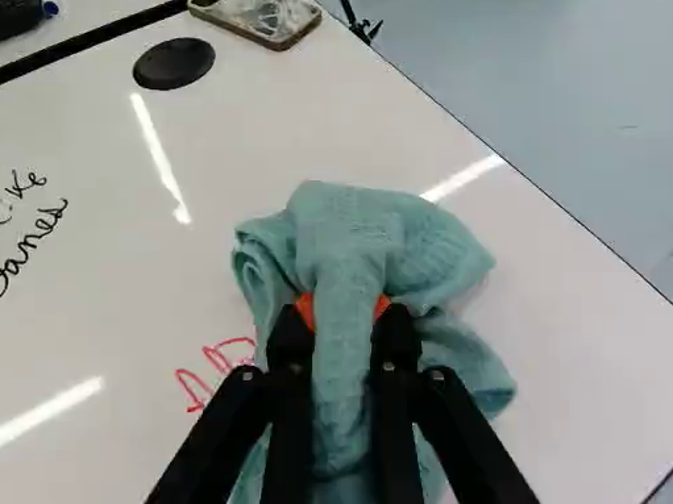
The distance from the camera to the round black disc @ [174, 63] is 13.1 in.
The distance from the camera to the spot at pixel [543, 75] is 56.7 in.
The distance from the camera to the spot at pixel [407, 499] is 3.4 in.
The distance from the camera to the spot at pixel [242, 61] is 13.1 in.
